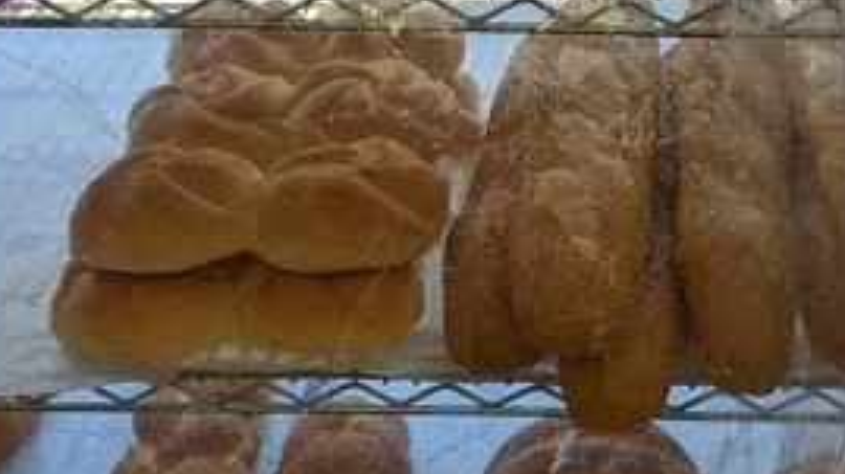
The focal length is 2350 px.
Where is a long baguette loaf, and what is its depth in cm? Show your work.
Position in the image: (733, 205)
Opposite edges: (724, 39), (746, 393)
Size in the image = √((746 - 724)² + (393 - 39)²) = 355 px
Physical size ≈ 18.0 cm
Distance = focal length × physical size / size in the image = 2350 × 18.0 / 355 = 119.2 cm
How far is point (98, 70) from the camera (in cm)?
144.3
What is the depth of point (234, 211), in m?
1.191
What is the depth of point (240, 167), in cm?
121.3
